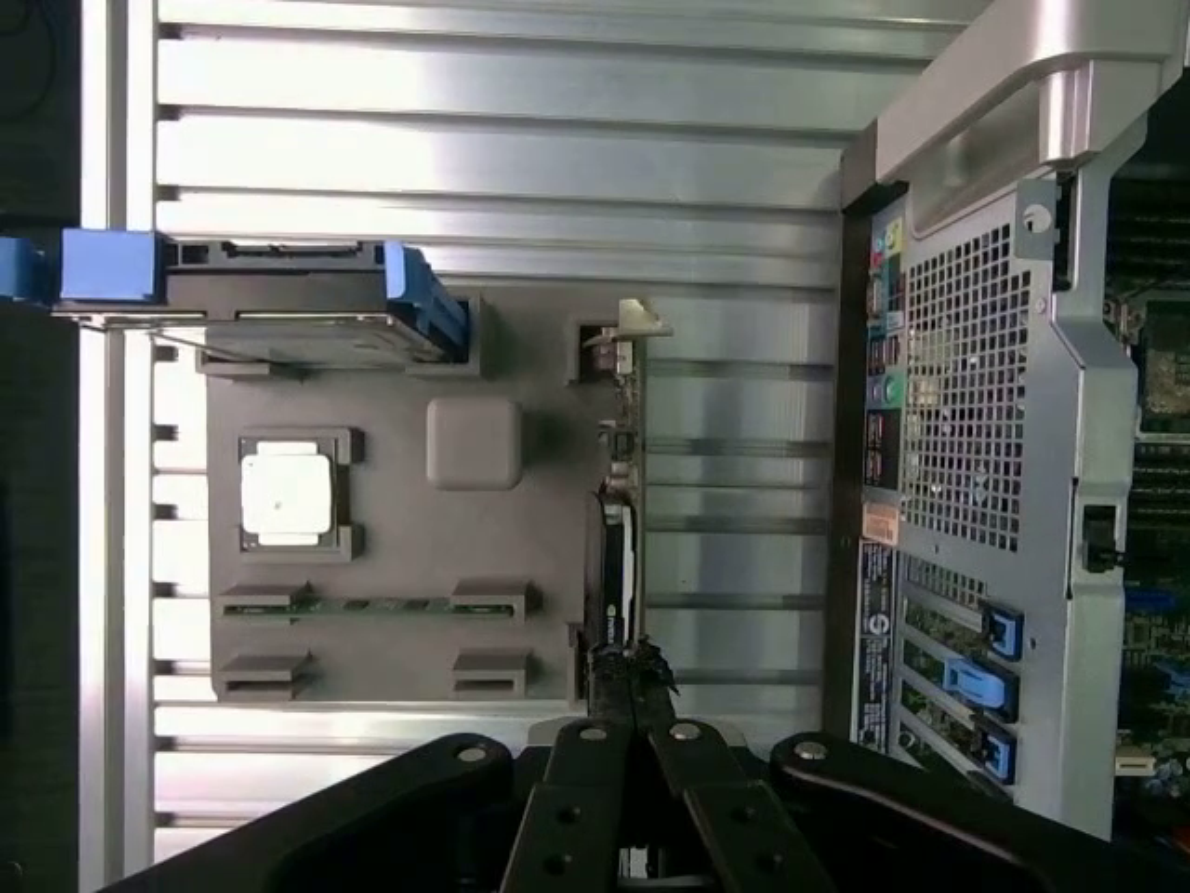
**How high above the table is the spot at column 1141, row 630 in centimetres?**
1.6 centimetres

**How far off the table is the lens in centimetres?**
37.3 centimetres

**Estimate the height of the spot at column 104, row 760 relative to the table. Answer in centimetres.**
0.0 centimetres

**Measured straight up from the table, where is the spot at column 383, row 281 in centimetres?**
15.8 centimetres

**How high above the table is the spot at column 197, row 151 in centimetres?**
0.0 centimetres

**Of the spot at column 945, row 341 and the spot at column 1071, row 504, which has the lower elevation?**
the spot at column 945, row 341

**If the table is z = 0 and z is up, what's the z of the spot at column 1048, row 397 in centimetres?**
15.4 centimetres

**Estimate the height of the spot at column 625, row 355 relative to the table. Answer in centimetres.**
8.3 centimetres

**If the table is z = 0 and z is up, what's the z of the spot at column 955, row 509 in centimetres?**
10.0 centimetres

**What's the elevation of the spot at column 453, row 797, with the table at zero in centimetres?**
28.0 centimetres

